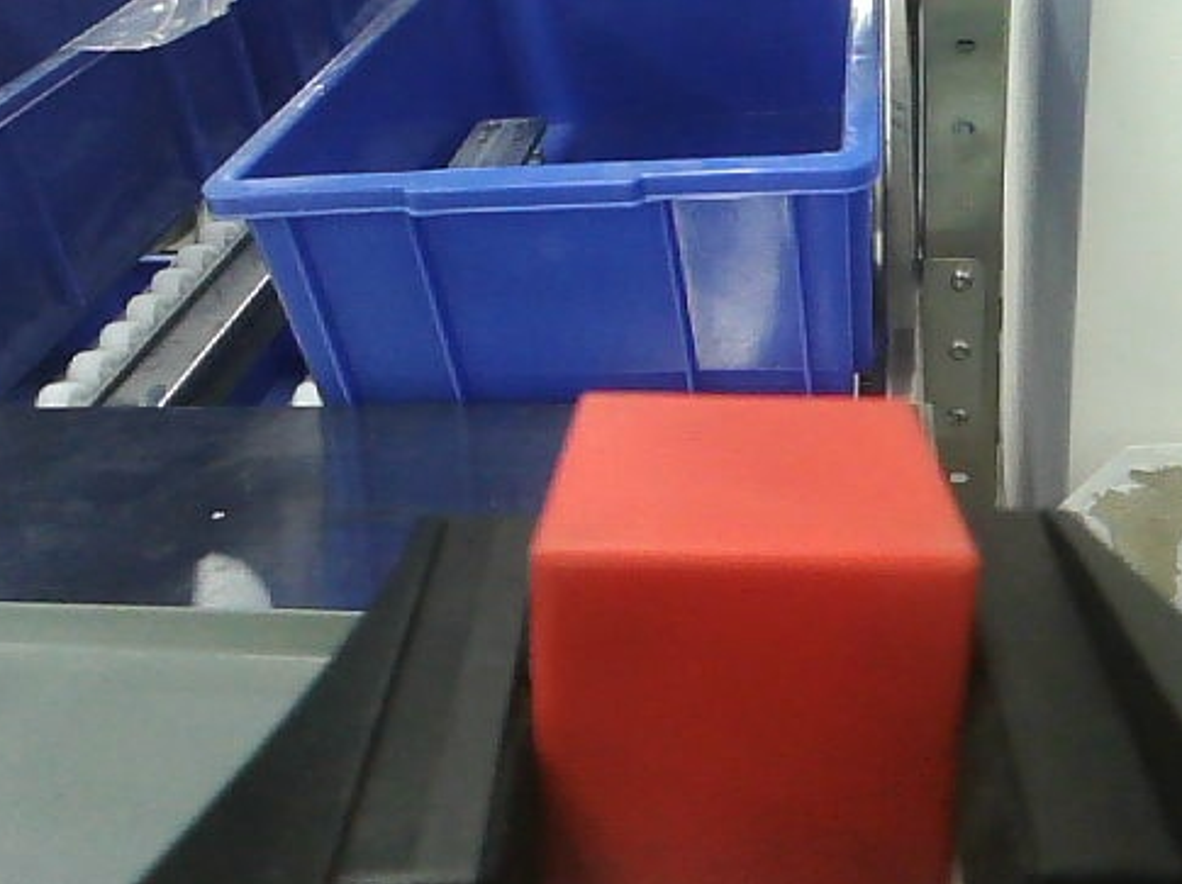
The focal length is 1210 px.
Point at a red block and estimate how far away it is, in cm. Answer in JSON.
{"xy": [754, 583], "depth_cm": 8.2}
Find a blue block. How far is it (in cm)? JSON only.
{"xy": [683, 249], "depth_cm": 61.2}
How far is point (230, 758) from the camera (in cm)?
43.5
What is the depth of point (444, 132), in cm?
90.3
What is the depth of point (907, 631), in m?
0.09
